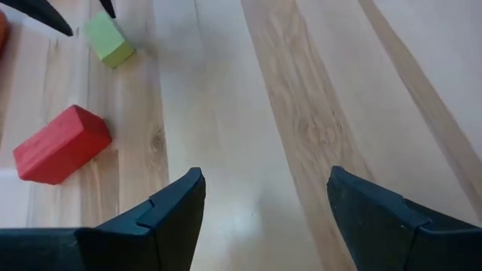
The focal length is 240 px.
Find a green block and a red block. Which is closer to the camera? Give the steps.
Green block: at (111, 46), depth ≈ 22.9 cm
Red block: at (69, 141), depth ≈ 18.3 cm
Depths: 18.3 < 22.9
Closer to the camera: red block
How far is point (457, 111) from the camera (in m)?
0.153
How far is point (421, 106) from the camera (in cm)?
15.9
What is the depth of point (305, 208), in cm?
15.6
